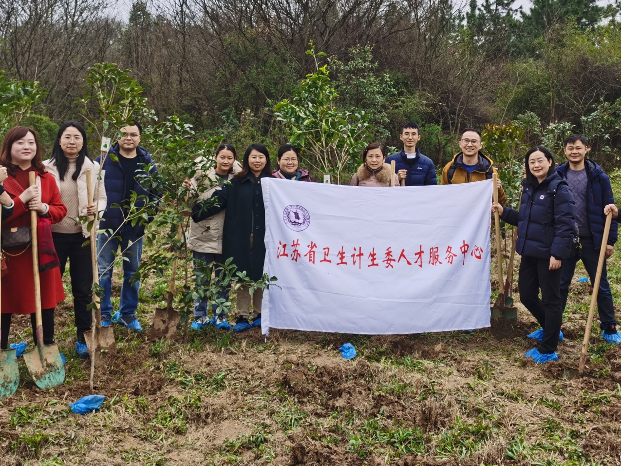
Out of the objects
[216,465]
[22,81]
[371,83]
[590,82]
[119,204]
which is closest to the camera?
[216,465]

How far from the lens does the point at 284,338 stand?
501cm

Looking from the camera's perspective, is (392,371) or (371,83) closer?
(392,371)

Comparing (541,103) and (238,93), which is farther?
(541,103)

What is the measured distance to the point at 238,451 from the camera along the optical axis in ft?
10.9

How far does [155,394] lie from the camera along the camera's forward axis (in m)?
4.02

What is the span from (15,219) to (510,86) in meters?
18.5

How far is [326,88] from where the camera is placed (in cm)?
553

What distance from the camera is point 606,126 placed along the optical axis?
59.5ft

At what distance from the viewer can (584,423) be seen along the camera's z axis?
11.1 feet

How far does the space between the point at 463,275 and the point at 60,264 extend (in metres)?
3.21

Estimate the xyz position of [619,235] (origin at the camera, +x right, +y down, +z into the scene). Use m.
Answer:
(5.45, 0.05, 9.55)

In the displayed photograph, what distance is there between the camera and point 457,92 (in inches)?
690

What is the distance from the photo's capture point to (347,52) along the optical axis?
53.1 feet

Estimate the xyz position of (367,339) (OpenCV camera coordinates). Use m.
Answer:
(0.51, 0.94, 4.96)

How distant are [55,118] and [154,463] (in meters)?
18.1

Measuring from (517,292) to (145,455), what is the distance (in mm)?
4484

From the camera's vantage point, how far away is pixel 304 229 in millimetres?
4833

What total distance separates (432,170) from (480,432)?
9.28 feet

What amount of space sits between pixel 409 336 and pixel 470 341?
54 cm

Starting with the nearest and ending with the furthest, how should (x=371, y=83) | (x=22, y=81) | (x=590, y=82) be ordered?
(x=22, y=81)
(x=371, y=83)
(x=590, y=82)

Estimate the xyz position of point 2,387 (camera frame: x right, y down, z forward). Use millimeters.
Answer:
(-2023, 1018, 3925)

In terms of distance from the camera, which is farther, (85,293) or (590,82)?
(590,82)
